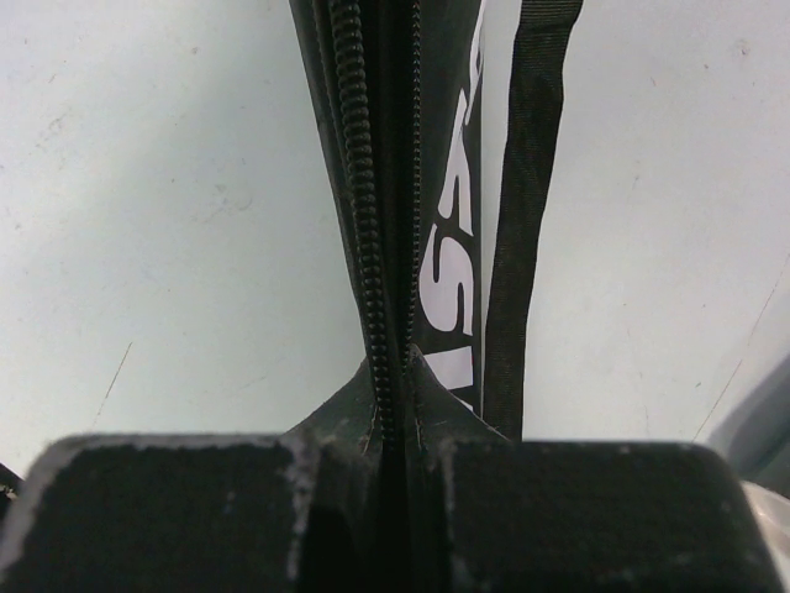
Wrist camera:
How far is the black strap located at x=547, y=21 in front of your fingers, counting only the gripper's forward direction?
A. 13 cm
B. 33 cm
C. 20 cm
D. 52 cm
C
Is it a move to the right to line the TCP up with the black strap located at x=547, y=21?
A. No
B. Yes
B
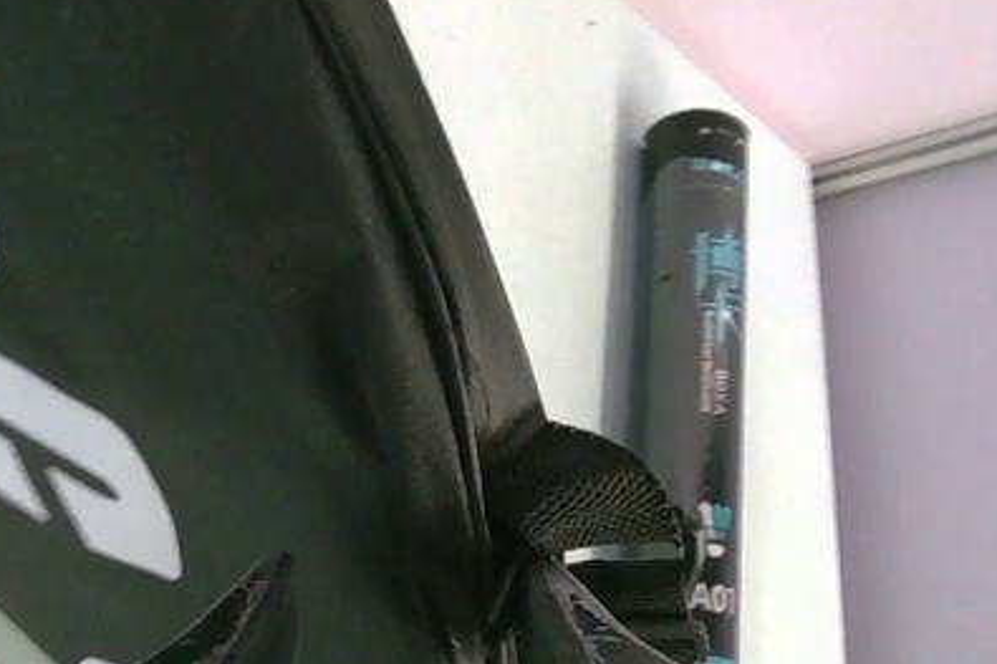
How far is the bag located at x=49, y=152 in front of your fingers, counting only the gripper's forward direction?
A. 4 cm
B. 2 cm
A
Is it a move to the right to line the TCP up with the bag located at x=49, y=152?
A. Yes
B. No
B
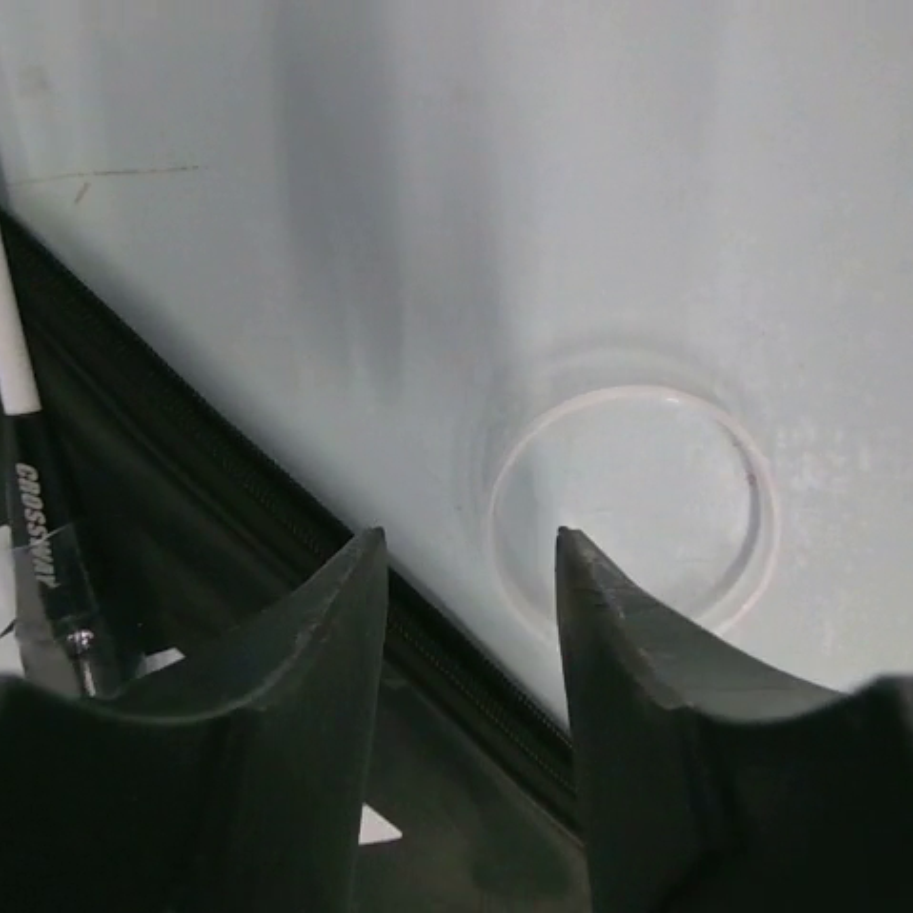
How far is the zipper teeth located at x=126, y=342 in front of your fingers, counting only the gripper's forward direction?
A. 7 cm
B. 5 cm
C. 11 cm
D. 3 cm
B
Is it a move to the right to line the TCP up with the zipper teeth located at x=126, y=342?
A. No
B. Yes
A
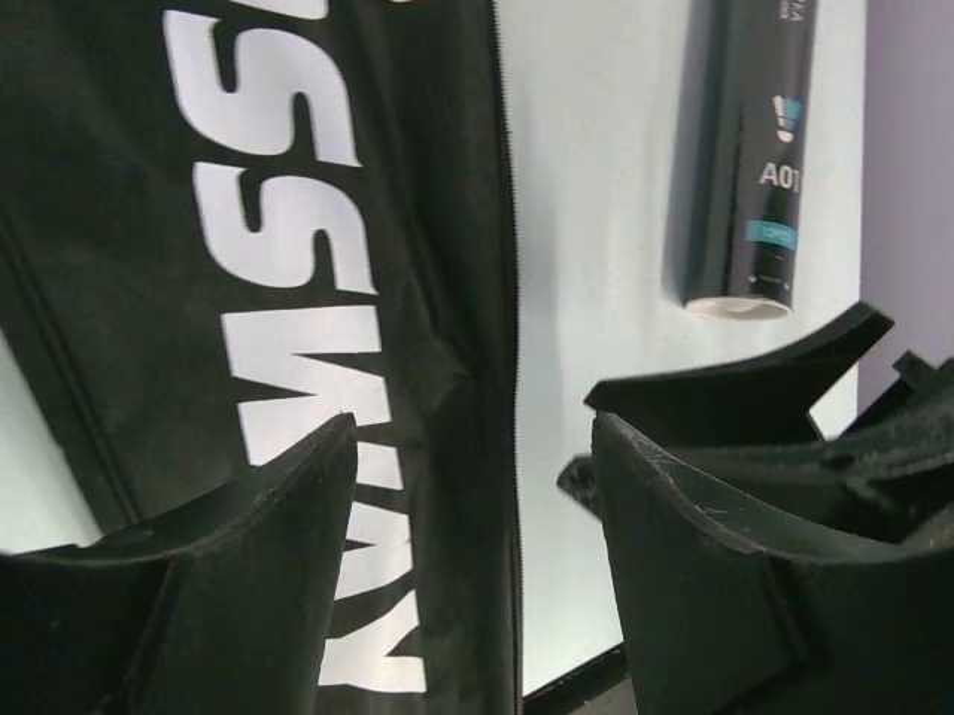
How far is the bag located at x=260, y=245 in front of your fingers, counting only the gripper's forward direction?
A. 8 cm
B. 14 cm
A
Is it a move to the right to line the TCP up with the bag located at x=260, y=245?
A. Yes
B. No
B
